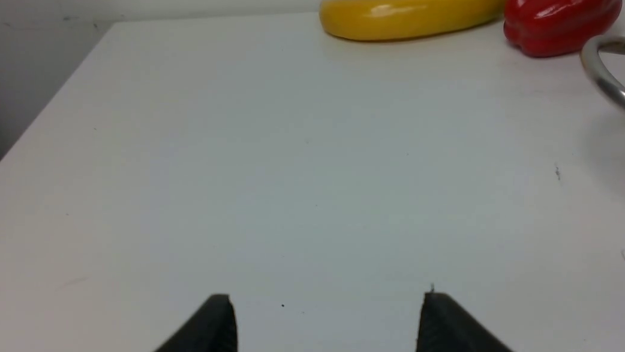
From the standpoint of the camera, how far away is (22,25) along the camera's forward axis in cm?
60.6

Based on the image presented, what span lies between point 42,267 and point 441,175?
24.8 cm

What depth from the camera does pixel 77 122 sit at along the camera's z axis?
436 millimetres

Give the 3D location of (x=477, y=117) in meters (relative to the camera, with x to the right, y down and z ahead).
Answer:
(0.119, -0.042, 0.392)

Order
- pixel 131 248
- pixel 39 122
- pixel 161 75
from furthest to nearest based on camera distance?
pixel 161 75
pixel 39 122
pixel 131 248

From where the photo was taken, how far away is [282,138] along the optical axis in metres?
0.394

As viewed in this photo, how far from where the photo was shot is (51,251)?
1.071ft

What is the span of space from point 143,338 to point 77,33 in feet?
1.461

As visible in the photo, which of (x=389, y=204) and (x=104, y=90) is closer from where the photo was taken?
(x=389, y=204)

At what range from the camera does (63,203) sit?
0.360 m

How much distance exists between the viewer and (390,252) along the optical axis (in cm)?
30.1

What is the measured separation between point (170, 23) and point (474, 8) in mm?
302

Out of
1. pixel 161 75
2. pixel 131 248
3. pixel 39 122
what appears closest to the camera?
pixel 131 248

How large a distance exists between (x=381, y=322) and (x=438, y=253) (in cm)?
5.5

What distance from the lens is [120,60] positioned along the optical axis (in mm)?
512

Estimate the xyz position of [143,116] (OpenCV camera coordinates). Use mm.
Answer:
(-134, -47, 434)

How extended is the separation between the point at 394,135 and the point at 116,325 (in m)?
0.219

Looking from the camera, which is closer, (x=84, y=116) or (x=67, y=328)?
(x=67, y=328)

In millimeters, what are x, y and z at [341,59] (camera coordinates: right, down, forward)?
(25, -101, 475)

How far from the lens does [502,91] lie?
0.415 m

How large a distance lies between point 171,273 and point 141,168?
10.6 centimetres

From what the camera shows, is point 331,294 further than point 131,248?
No

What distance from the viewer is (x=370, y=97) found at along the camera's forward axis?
0.426m
